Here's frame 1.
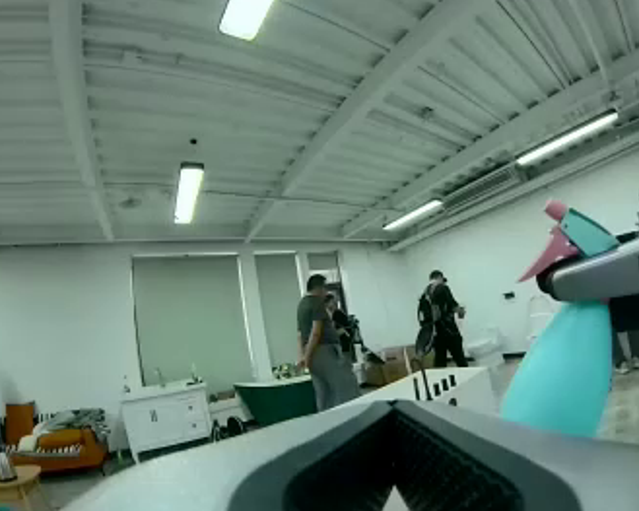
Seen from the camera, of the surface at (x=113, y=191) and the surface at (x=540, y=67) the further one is the surface at (x=113, y=191).
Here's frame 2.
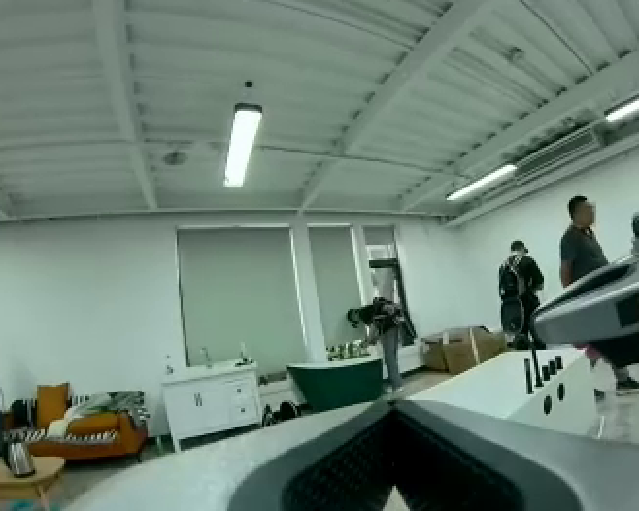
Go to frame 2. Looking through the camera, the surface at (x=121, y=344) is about 3.20 m away.
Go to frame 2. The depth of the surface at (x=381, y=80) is 2.13 m.
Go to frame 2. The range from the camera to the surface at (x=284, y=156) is 3.14 m.
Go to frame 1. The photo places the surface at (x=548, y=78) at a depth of 1.89 m.
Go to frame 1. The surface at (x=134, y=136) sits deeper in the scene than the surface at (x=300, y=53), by 0.49 m.
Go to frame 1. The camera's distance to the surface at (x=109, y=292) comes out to 3.67 m.
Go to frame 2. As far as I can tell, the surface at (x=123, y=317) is 3.29 m from the camera.
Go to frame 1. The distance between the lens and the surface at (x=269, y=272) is 4.81 m.
